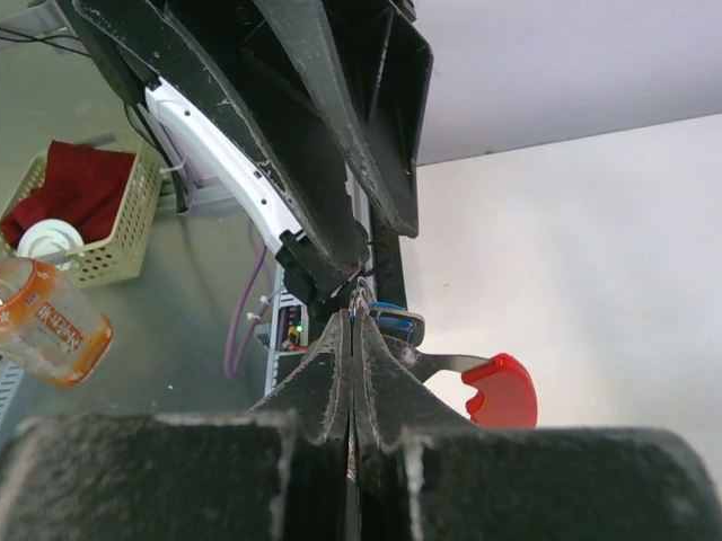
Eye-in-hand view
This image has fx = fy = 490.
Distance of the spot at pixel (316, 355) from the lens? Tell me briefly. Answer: Maybe 108mm.
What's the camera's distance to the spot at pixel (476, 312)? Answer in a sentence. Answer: I'd estimate 552mm.
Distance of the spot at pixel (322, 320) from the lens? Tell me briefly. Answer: About 542mm from the camera.
